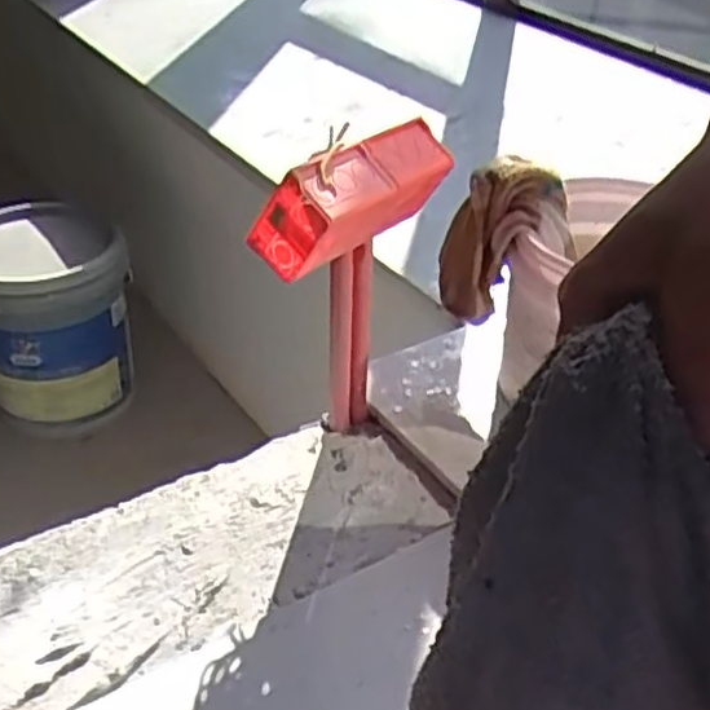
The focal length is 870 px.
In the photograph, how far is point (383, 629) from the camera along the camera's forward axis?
0.662 m

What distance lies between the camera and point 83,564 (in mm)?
726

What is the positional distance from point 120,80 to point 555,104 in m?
0.815

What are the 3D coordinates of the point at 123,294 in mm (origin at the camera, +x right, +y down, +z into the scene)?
(-431, -113, 1633)

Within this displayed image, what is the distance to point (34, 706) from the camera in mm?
615

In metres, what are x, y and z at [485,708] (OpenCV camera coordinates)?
(0.043, 0.115, 0.281)

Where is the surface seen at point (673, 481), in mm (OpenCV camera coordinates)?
(89, 36, 245)

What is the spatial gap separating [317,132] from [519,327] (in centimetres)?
80.6

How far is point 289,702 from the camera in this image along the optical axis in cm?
61.2

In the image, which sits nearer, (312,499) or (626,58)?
(312,499)

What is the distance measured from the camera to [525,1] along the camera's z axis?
192.1 cm

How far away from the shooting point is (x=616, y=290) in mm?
288

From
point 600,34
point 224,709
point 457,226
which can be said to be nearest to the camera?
point 224,709

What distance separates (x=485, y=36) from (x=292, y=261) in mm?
1387

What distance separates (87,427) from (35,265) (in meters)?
0.333

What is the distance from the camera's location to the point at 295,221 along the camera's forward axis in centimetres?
64.2

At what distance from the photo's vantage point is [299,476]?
2.689 feet

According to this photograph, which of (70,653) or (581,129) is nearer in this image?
(70,653)

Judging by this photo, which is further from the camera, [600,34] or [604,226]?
[600,34]

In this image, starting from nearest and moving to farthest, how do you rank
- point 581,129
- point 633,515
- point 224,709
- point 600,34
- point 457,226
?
point 633,515 < point 224,709 < point 457,226 < point 581,129 < point 600,34

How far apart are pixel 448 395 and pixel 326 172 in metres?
0.346

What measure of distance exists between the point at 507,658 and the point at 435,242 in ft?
3.063

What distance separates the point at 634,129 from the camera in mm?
1553
